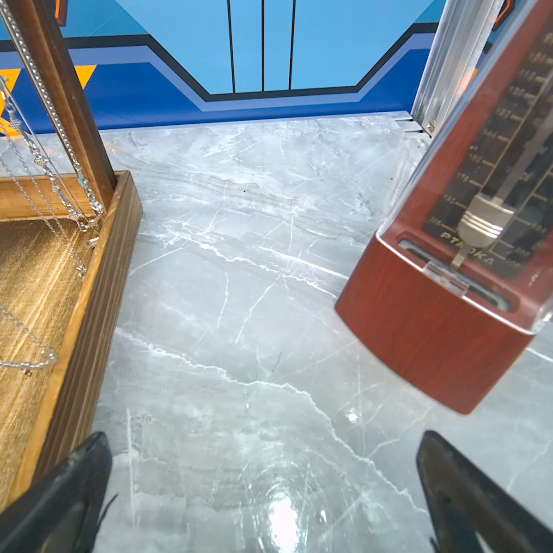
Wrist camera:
**Please tell me the depth of the dark red metronome at pixel (501, 216) as seen from the camera. A rough figure will do. Reply in plain English.**
It's 12 cm away.

**Before grasping the dark red metronome at pixel (501, 216), should you move the gripper right? Yes or no?**
Yes.

**In the tool frame, what's the up-or-down component of the offset to the dark red metronome at pixel (501, 216) from the tool axis? A rough figure will do. Reply in plain English.**
Move 5 cm up.

